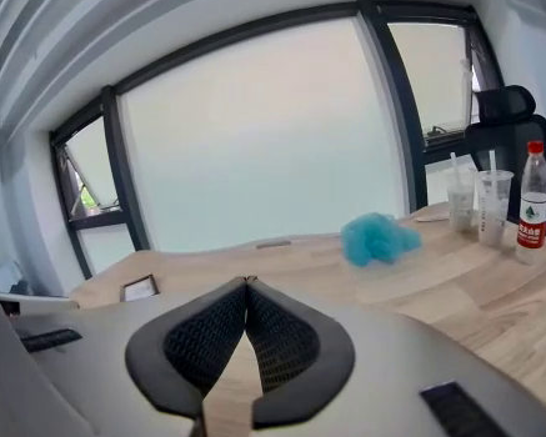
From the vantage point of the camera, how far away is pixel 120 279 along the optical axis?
0.526 metres

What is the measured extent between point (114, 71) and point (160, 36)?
0.385 meters

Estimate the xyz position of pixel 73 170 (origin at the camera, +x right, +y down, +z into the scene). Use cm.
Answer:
(-179.7, -35.2, 112.0)

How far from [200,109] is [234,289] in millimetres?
1050

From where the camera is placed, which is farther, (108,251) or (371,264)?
(108,251)

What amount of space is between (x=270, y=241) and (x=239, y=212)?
15.89 inches

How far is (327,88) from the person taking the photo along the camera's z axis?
0.793 metres

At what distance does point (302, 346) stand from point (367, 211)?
3.368 ft

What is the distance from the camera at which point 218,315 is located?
0.288 ft

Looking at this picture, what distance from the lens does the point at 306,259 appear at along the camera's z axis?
1.694ft

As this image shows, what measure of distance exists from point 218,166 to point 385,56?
40.48 inches

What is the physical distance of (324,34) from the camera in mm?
696

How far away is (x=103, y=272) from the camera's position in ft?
1.873

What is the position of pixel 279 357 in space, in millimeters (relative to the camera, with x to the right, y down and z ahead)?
(5, 70, 87)

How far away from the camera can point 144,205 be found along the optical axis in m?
1.067

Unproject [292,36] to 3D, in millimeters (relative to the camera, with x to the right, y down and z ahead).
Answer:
(135, -928, 709)

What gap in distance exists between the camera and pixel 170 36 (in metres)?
0.573

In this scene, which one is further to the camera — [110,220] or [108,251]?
[108,251]

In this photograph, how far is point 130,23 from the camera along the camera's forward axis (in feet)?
1.392

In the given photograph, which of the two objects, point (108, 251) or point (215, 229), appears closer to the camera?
point (215, 229)

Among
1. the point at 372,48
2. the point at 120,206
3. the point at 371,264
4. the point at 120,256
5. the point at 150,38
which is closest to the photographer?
the point at 371,264

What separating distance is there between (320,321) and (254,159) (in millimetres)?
926

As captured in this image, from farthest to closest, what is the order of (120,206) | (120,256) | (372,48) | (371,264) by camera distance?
(120,256)
(120,206)
(372,48)
(371,264)
